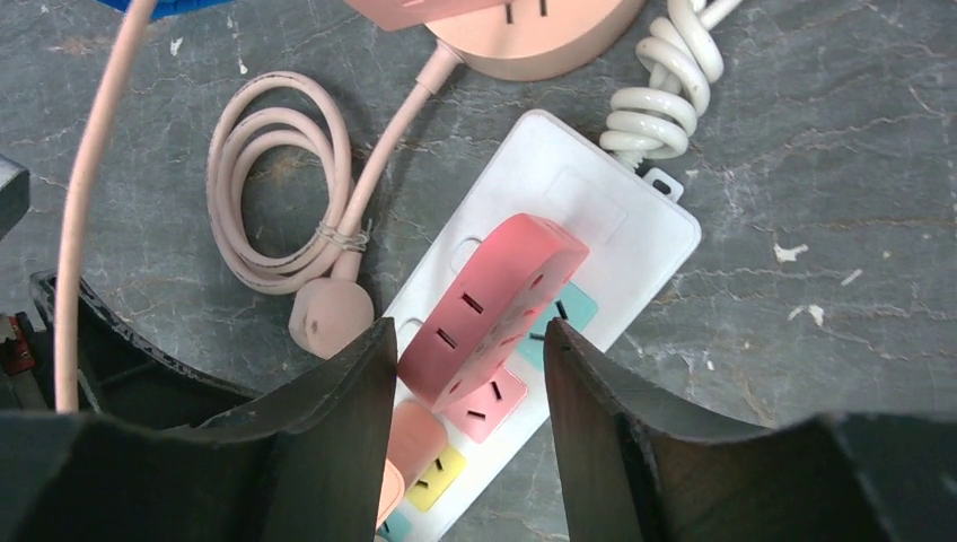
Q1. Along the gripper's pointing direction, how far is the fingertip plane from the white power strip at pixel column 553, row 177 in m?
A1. 0.057

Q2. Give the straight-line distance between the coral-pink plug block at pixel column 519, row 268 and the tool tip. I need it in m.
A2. 0.028

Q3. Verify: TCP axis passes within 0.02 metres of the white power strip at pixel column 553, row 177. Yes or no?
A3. No.

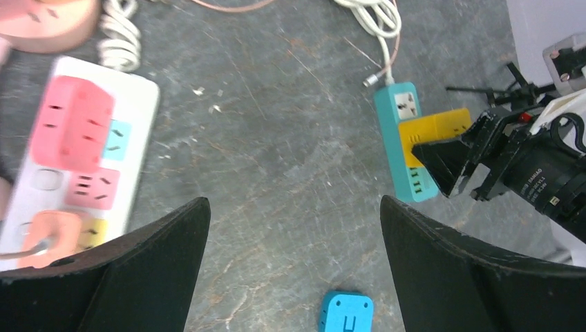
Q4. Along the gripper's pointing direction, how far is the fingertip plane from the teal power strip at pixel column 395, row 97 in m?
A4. 0.236

